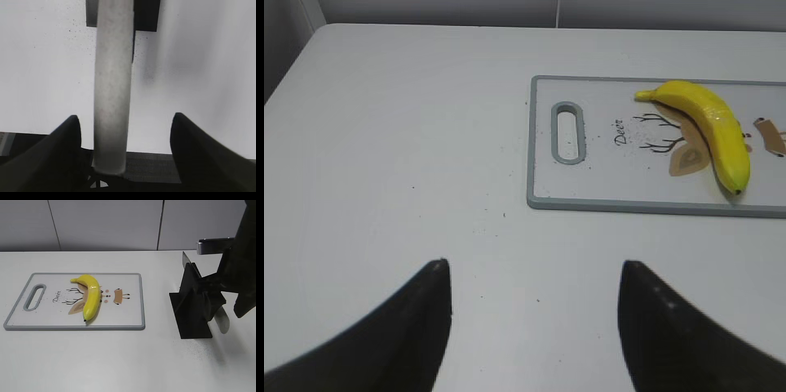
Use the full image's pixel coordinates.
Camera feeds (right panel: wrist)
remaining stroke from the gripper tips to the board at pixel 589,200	0.29m
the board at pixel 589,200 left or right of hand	right
